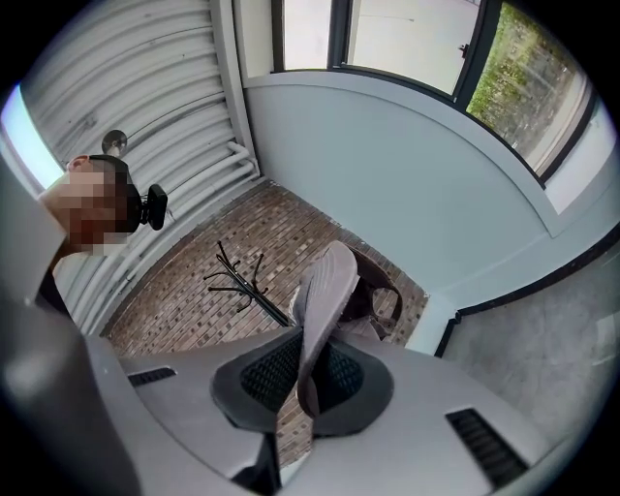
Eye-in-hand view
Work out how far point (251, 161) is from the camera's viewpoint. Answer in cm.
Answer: Maybe 147.7 cm.
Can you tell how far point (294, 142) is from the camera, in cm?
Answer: Looks like 114.6 cm.
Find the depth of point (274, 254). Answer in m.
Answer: I'd estimate 1.287 m.
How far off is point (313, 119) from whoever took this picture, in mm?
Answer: Maybe 867 mm.
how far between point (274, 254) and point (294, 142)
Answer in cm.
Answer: 104.6 cm or so.
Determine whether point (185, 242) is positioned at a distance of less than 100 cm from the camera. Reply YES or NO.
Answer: NO.
